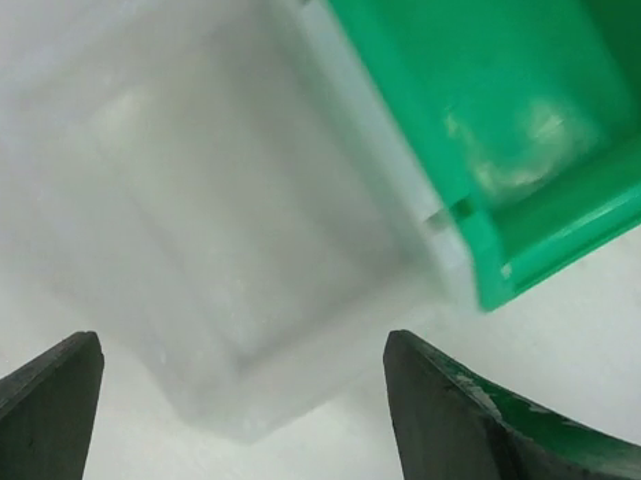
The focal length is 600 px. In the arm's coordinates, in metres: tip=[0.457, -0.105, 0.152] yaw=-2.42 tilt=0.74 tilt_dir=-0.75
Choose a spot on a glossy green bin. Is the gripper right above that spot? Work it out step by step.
Glossy green bin: at (585, 58)
Spot straight below the gripper: (269, 260)
Gap right in the image ≈ 0.141 m
Gap up in the image ≈ 0.093 m
Image right, in the arm's axes = (cos(yaw), sin(yaw)) = (cos(-2.42), sin(-2.42)) = (-0.751, -0.661)
Image up, in the arm's axes = (-sin(yaw), cos(yaw)) = (0.661, -0.751)
Move = gap right * image right + gap up * image up = 0.141 * (-0.751, -0.661) + 0.093 * (0.661, -0.751) = (-0.044, -0.163) m
Goal = tip + move = (0.457, -0.105) + (-0.044, -0.163) = (0.413, -0.268) m
Distance to move = sqrt((-0.044)^2 + (-0.163)^2) = 0.169 m
Lined up (within 0.02 m)? 0.169 >= 0.02, so no
